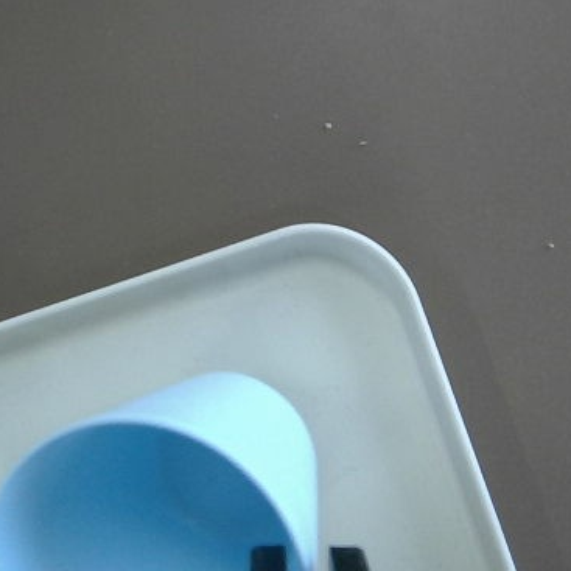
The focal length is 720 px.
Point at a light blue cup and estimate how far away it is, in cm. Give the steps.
Position in the image: (192, 476)
Endpoints: (13, 472), (315, 472)
Size in pixels = 315 - 13 = 302 px
Real size ≈ 8.8 cm
Distance from the camera = focal length * real size / size in pixels = 720 * 8.8 / 302 = 21.0 cm
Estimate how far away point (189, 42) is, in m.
0.255
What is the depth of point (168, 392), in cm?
22.8
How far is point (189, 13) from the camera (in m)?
0.256
